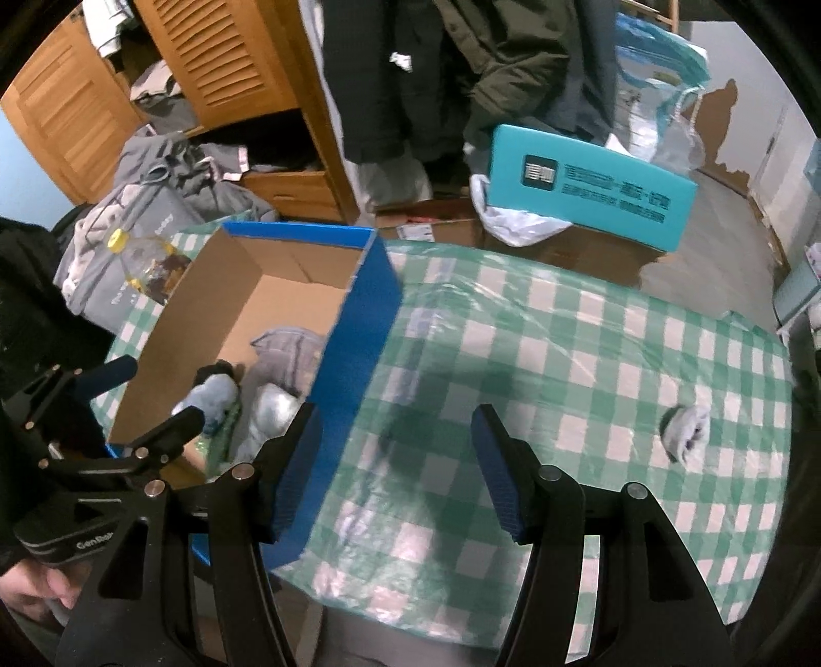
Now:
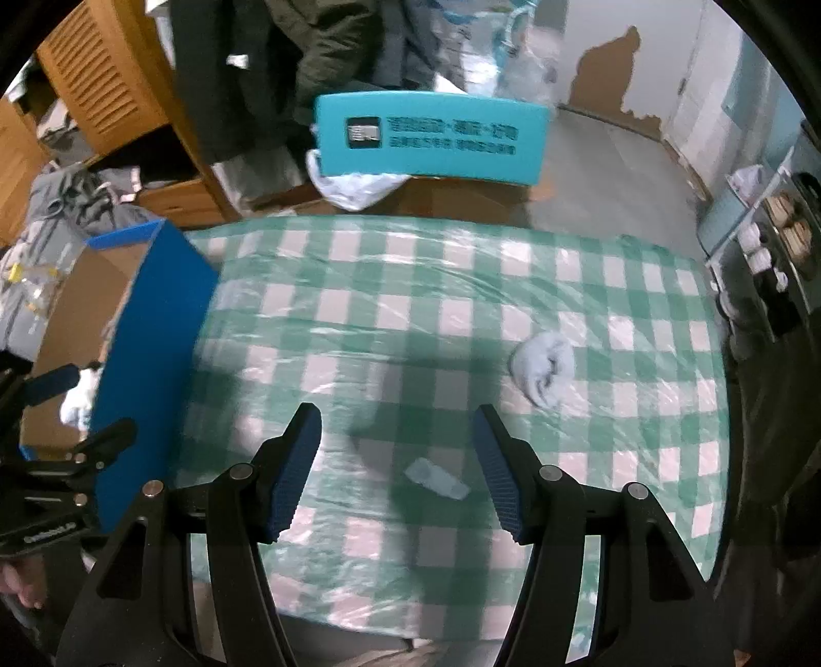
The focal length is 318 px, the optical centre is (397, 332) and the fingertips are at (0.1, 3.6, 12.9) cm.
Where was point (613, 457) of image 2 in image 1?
[711, 508]
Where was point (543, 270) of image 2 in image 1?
[690, 347]
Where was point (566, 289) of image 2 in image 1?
[703, 365]
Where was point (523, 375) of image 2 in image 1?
[675, 439]
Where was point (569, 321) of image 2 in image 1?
[701, 393]
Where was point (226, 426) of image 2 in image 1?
[416, 464]
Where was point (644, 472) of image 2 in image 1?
[726, 522]
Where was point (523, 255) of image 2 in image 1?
[679, 332]
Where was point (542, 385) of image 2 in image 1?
[685, 447]
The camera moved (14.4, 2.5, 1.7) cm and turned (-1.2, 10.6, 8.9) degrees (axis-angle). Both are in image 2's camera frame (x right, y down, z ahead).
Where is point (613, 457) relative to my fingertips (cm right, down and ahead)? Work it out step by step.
Same point in image 1: (711, 508)
Lens distortion: too large to triangulate
Depth ≈ 22.8 cm
Right of the camera ≈ 20.2 cm
Down from the camera ≈ 11.7 cm
From the fingertips = (right, down, depth) - fingertips = (20.2, 11.7, 22.8) - (0.1, 3.6, 12.9) = (20.1, 8.1, 9.9) cm
Would the fingertips close on that exact spot? no
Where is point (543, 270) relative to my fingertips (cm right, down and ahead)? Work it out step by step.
Same point in image 1: (690, 347)
Lens distortion: too large to triangulate
Depth ≈ 29.7 cm
Right of the camera ≈ 15.0 cm
Down from the camera ≈ -6.4 cm
From the fingertips = (right, down, depth) - fingertips = (15.0, -6.4, 29.7) - (0.1, 3.6, 12.9) = (14.9, -10.0, 16.8) cm
Would the fingertips close on that exact spot? no
